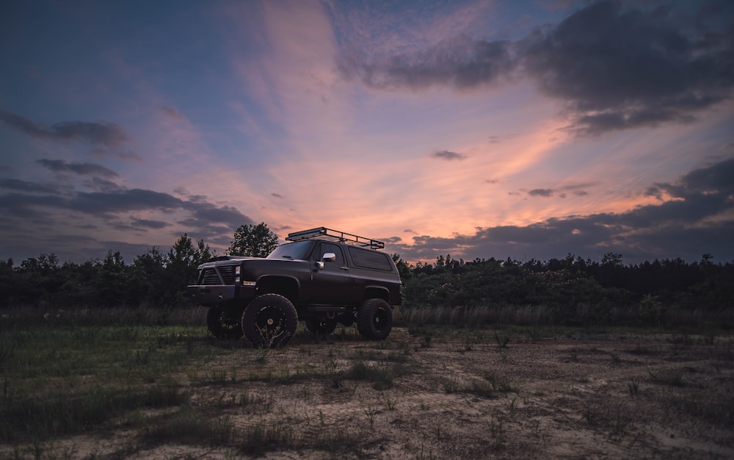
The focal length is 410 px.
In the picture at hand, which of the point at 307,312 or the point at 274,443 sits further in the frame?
the point at 307,312

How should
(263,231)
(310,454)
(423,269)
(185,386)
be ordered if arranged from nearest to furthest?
(310,454)
(185,386)
(263,231)
(423,269)

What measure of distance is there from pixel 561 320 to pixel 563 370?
13.2 m

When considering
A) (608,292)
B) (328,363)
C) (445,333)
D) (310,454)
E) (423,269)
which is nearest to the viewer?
(310,454)

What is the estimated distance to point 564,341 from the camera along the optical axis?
1099 centimetres

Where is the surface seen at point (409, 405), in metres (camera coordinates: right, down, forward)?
(0.45, 1.83, 4.27)

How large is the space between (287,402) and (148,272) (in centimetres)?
2421

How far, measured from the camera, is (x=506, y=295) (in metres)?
24.1

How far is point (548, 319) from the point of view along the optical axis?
18.2m

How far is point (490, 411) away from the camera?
13.5 feet

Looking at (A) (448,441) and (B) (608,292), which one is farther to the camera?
(B) (608,292)

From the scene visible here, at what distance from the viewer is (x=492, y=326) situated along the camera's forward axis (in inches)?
661

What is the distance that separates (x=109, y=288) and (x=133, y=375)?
21811 mm

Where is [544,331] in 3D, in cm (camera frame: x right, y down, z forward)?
(611, 349, 1408)

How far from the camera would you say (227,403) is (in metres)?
4.12

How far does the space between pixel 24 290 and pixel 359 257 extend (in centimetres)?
2575

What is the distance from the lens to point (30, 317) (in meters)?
13.0

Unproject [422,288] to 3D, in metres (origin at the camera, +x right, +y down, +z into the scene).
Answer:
(3.95, 4.16, 29.19)

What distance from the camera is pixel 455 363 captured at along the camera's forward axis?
270 inches

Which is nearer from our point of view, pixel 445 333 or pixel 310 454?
pixel 310 454

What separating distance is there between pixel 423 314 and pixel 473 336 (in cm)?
681

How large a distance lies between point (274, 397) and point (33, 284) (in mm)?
29425

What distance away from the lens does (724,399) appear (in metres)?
4.52
